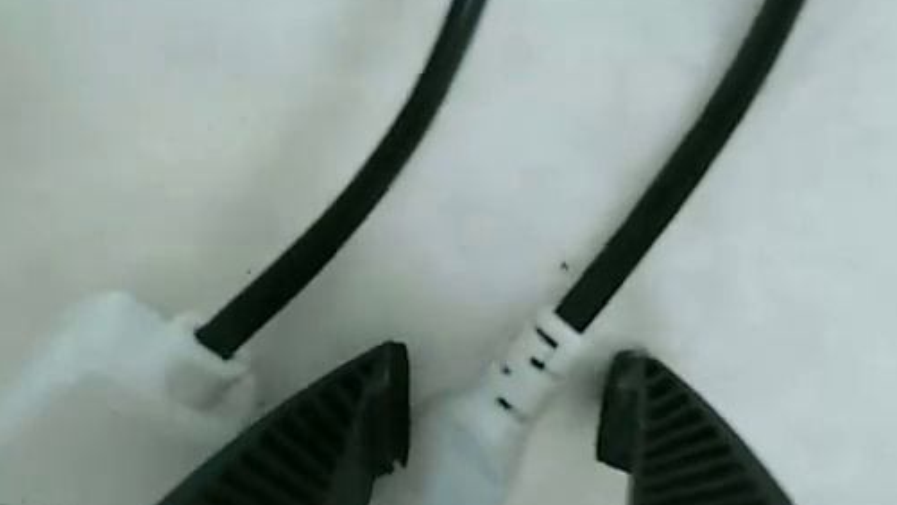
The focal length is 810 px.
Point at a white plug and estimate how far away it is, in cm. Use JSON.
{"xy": [444, 498], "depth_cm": 11.9}
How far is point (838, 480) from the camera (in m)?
0.13
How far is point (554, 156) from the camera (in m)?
0.11
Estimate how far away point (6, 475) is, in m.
0.10
